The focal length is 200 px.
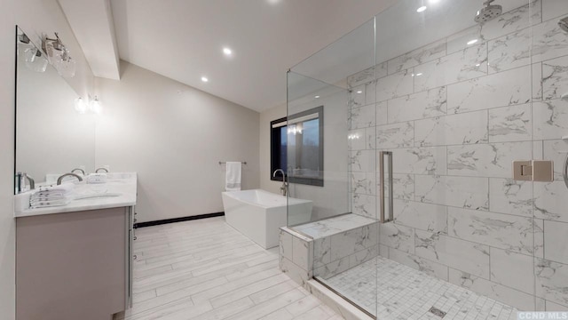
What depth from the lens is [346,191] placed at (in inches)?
115

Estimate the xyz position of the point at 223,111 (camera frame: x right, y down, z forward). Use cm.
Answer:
(-134, -107, 447)

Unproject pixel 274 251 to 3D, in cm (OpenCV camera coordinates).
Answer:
(-12, 122, 271)

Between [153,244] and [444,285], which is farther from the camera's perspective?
[153,244]

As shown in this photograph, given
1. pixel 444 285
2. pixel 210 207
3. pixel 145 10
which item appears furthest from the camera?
pixel 210 207

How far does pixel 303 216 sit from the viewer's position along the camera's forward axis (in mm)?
2682

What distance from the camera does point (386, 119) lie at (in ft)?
8.30

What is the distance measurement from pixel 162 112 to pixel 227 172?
1.68 meters

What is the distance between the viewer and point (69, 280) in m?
1.28

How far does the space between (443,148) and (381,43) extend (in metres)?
1.29

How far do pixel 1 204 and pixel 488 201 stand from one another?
3381 mm

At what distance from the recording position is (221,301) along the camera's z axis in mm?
1725

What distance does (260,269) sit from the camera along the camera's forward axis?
2.23 meters

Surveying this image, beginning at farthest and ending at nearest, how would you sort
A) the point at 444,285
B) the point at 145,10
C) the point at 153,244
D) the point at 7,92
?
the point at 153,244
the point at 145,10
the point at 444,285
the point at 7,92

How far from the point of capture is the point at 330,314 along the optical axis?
5.22ft

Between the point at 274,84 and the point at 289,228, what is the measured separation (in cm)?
240

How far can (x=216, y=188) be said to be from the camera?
4.39 metres

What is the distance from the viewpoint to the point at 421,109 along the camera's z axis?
88.2 inches

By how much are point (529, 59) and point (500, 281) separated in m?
1.79

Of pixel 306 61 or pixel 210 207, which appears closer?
pixel 306 61

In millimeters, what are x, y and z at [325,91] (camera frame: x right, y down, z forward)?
(609, -1015, 2988)

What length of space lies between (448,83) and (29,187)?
360 centimetres

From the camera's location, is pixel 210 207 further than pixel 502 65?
Yes
